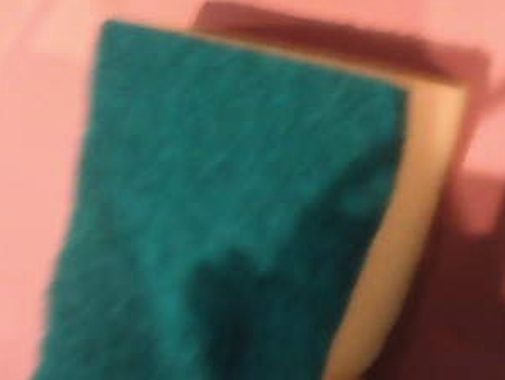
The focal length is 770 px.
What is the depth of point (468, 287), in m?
0.142
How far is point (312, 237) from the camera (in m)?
0.131
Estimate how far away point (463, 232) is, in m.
0.143
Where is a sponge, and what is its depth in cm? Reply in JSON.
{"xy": [218, 321], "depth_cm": 14.0}
